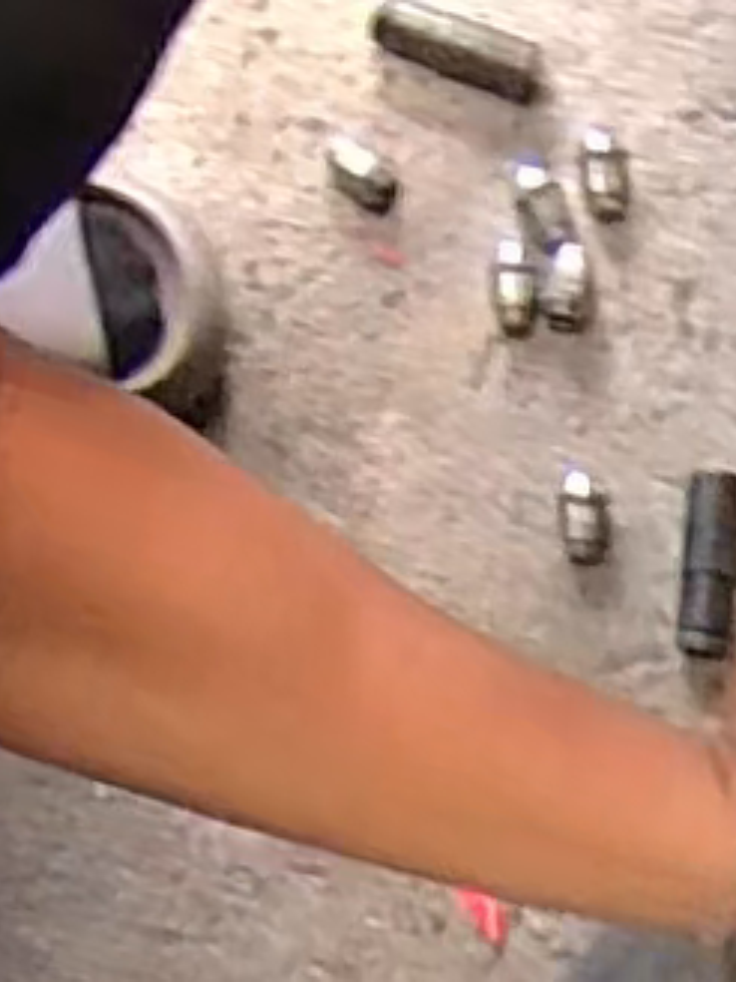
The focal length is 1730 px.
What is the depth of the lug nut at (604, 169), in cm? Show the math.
Opposite edges: (598, 126), (608, 224)
Actual size ≈ 4.4 cm
Size in pixels = √((608 − 598)² + (224 − 126)²) = 99 px
Depth = focal length × actual size / size in pixels = 1730 × 4.4 / 99 = 76.9 cm
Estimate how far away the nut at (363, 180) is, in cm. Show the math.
Opposite edges: (326, 145), (398, 201)
Actual size ≈ 4.1 cm
Size in pixels = √((398 − 326)² + (201 − 145)²) = 91 px
Depth = focal length × actual size / size in pixels = 1730 × 4.1 / 91 = 77.9 cm
